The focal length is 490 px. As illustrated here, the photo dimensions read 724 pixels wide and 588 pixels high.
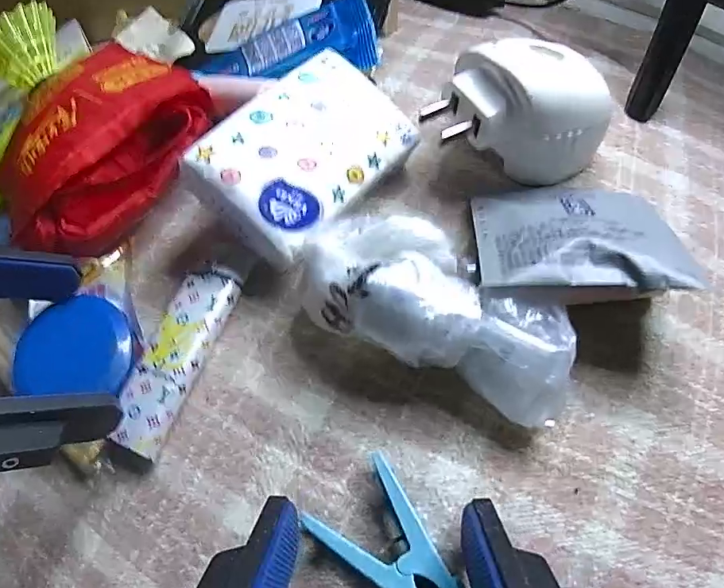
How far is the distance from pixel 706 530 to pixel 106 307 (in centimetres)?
20.9

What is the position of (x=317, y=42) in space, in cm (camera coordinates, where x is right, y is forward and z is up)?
(-2.2, 21.8, 12.5)

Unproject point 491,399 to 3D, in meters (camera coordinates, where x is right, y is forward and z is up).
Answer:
(0.036, 0.129, -0.028)

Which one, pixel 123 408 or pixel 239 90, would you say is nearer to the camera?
pixel 123 408

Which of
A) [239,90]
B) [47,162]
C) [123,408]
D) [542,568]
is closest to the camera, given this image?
[542,568]

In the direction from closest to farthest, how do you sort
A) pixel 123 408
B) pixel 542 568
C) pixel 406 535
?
1. pixel 542 568
2. pixel 406 535
3. pixel 123 408

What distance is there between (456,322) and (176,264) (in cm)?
11.6

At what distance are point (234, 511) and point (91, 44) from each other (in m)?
0.42

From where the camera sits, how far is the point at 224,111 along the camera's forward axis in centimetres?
19.6

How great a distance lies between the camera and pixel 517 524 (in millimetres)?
119

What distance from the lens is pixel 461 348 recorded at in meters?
0.13

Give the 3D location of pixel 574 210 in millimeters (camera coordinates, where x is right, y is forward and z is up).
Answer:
(69, 151, 30)

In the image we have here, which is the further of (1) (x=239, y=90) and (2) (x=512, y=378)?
(1) (x=239, y=90)

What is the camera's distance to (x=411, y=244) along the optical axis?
14.1cm

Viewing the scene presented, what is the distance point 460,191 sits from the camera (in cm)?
18.7

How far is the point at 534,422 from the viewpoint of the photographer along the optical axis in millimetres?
125

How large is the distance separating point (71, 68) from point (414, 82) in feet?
0.56

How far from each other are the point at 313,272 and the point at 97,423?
0.255 ft

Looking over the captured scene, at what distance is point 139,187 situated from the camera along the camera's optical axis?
17.9 cm

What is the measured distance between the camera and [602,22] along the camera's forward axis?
266 millimetres

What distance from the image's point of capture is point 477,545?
9.4cm

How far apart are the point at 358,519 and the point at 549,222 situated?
106 mm

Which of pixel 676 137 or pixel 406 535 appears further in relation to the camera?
pixel 676 137
